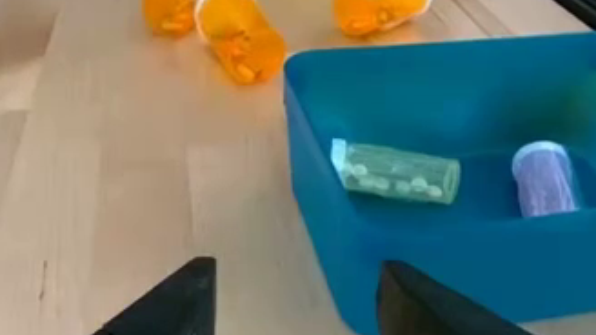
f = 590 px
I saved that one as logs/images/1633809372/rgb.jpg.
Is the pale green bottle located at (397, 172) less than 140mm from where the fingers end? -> No
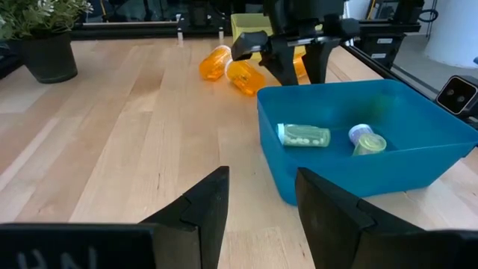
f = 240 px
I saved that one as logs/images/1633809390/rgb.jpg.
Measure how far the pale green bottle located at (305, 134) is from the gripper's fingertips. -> 195mm
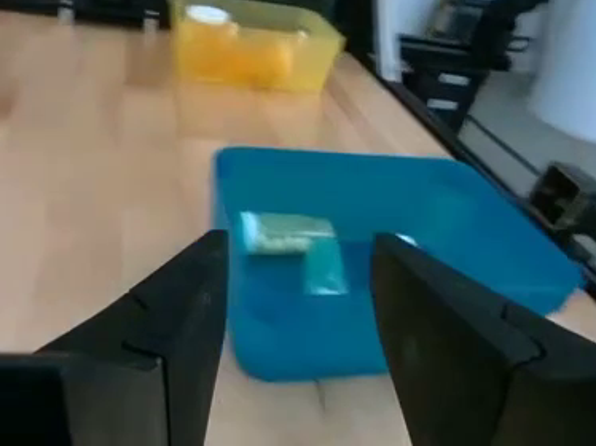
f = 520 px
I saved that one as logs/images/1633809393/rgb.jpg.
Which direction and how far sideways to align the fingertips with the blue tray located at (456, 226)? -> 131mm to the right
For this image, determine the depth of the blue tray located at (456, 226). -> 359mm
